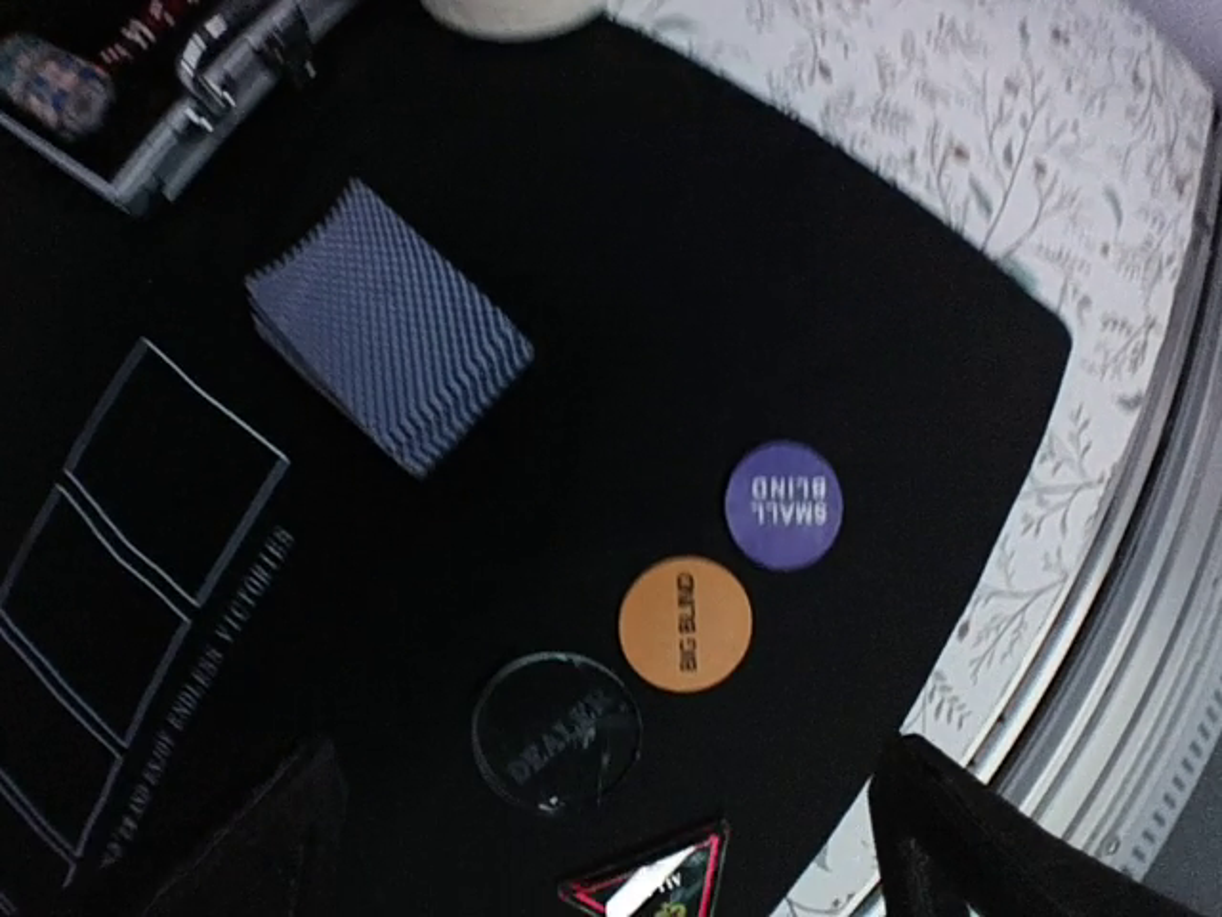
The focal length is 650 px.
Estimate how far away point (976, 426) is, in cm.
25.9
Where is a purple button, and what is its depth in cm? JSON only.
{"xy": [783, 495], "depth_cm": 24.5}
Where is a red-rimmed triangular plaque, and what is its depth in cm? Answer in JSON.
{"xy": [673, 879], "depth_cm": 21.5}
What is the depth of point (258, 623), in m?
0.223
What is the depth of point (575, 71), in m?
0.280
